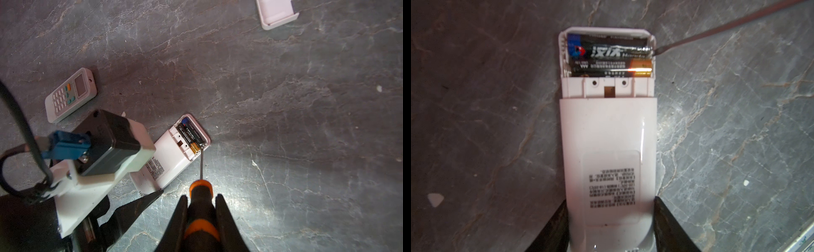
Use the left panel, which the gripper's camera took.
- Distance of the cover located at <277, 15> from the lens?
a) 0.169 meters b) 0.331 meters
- a
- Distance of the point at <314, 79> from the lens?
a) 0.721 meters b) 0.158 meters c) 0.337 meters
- b
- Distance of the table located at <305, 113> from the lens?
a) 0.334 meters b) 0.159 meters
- b
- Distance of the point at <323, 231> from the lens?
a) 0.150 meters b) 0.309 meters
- a
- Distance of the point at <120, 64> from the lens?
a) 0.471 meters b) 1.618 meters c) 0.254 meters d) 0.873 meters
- c
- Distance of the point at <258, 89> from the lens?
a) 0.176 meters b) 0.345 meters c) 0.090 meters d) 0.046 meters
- a
